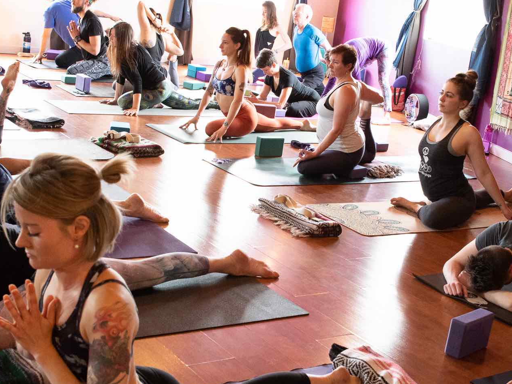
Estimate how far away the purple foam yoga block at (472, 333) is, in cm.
335.0
